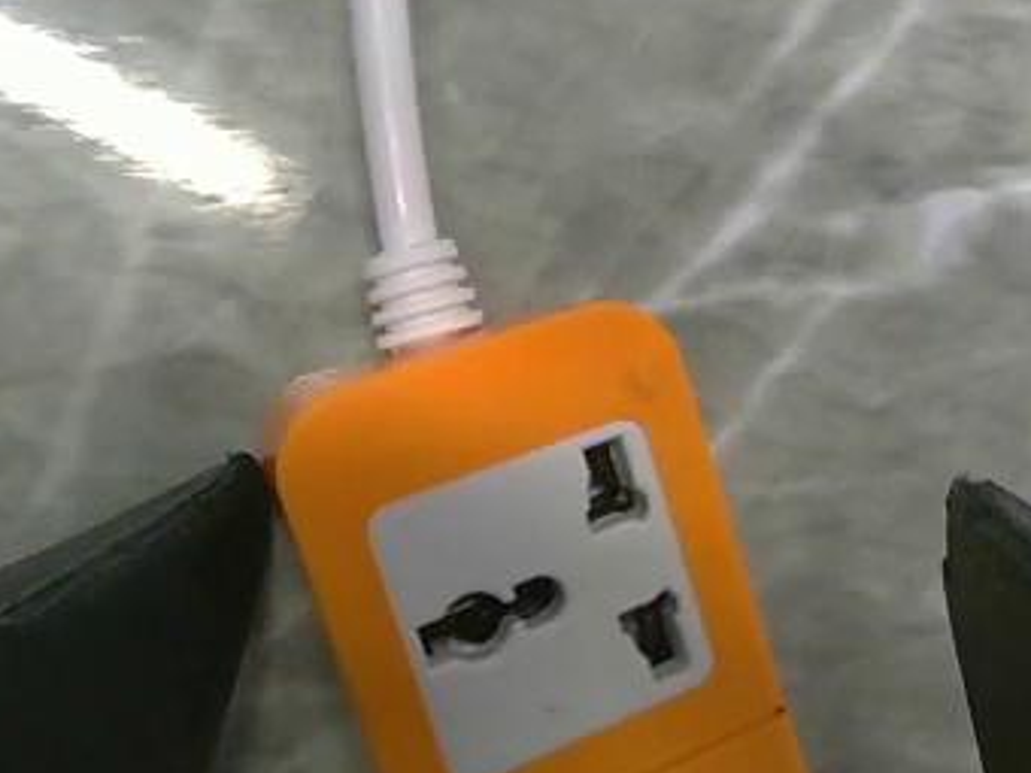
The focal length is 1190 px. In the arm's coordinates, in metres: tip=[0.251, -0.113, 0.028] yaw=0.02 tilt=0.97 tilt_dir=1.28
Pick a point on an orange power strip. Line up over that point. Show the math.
Orange power strip: pixel (565, 716)
Spot straight below the gripper: (600, 497)
Error right in the picture: about -0.008 m
Error up in the picture: about -0.024 m
Picture right, in the arm's axes = (cos(yaw), sin(yaw)) = (cos(0.02), sin(0.02)) = (1.000, 0.020)
Picture up, in the arm's axes = (-sin(yaw), cos(yaw)) = (-0.020, 1.000)
Move = error right * picture right + error up * picture up = -0.008 * (1.000, 0.020) + (-0.024) * (-0.020, 1.000) = (-0.008, -0.024) m
Goal = tip + move = (0.251, -0.113) + (-0.008, -0.024) = (0.243, -0.137) m
Distance to move = sqrt((-0.008)^2 + (-0.024)^2) = 0.025 m
Lined up before the move (within 0.02 m)? 0.025 >= 0.02, so no
